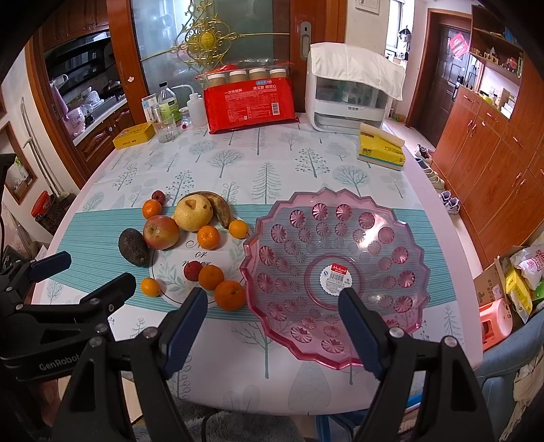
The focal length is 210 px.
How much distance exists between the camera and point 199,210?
340mm

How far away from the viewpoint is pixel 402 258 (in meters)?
0.282

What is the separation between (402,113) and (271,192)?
3370mm

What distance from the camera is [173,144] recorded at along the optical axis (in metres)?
0.585

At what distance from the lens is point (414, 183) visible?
1.496 feet

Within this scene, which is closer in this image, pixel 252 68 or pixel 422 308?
pixel 422 308

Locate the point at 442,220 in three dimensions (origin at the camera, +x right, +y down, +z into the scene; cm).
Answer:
(41.5, -3.2, 38.1)

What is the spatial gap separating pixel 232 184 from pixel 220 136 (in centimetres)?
25.6

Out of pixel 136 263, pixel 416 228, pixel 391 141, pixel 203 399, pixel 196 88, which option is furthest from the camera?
pixel 196 88

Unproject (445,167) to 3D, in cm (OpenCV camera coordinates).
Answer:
(175.1, -67.9, 148.0)

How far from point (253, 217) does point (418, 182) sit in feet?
1.509

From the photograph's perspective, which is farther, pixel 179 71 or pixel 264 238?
pixel 179 71

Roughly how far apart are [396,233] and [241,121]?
535 mm

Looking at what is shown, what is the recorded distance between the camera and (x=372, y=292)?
0.953ft

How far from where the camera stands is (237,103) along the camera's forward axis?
0.536m

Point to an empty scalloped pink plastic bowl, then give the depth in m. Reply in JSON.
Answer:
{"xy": [391, 218], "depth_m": 0.306}

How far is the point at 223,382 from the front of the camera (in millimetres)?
227

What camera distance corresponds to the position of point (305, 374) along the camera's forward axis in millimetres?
234
